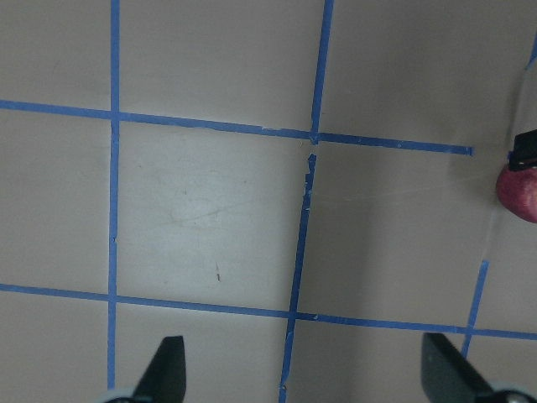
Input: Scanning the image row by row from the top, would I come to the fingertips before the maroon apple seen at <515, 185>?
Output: no
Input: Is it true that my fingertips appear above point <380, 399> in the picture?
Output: yes
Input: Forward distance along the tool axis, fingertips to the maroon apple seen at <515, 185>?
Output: 28.7 centimeters
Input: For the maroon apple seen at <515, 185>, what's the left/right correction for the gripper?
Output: 26.1 centimeters right
